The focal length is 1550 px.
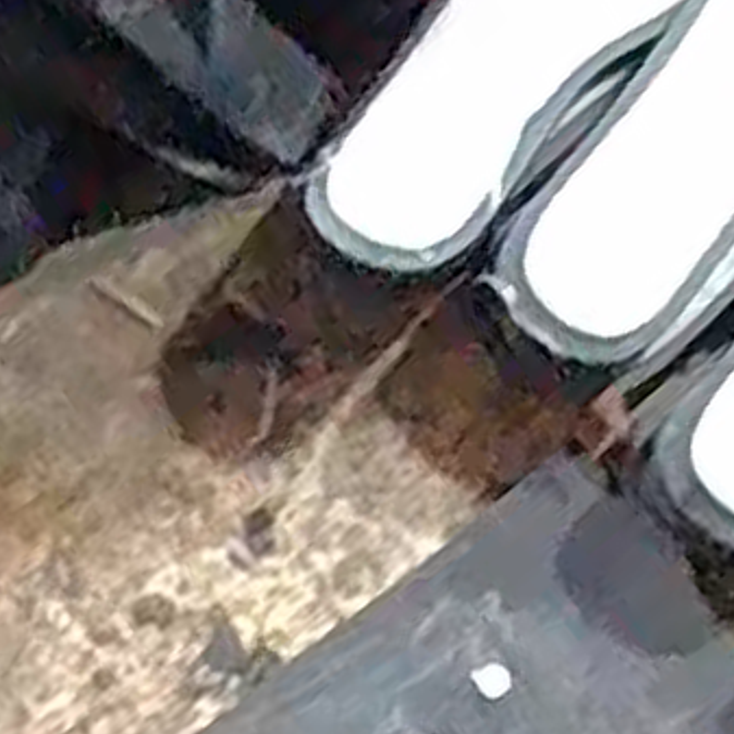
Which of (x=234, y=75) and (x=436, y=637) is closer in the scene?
(x=436, y=637)

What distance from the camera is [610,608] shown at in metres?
0.57

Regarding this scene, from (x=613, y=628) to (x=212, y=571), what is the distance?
0.15 m

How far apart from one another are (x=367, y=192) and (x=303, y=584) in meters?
0.15

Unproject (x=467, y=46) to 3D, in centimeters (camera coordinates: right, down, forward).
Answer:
(3.8, -12.2, 60.5)

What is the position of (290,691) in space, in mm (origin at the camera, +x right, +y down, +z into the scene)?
(-28, 118, 558)

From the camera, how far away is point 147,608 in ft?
1.89

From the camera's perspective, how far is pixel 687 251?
58.6 cm

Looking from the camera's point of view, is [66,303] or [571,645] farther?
[66,303]

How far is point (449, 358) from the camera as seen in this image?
2.041ft

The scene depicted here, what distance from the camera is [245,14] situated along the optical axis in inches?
25.32

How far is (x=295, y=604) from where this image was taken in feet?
1.92

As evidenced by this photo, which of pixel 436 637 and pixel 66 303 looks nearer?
pixel 436 637

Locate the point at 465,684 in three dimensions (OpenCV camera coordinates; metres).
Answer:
(0.036, 0.116, 0.558)

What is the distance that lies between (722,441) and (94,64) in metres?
0.29

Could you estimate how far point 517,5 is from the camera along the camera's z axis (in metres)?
0.61

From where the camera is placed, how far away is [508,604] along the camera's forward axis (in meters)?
0.57

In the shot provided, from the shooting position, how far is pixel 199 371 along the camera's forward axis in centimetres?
61.8

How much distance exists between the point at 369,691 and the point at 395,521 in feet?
0.24

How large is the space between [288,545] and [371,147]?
15.4 cm

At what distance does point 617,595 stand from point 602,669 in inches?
1.12
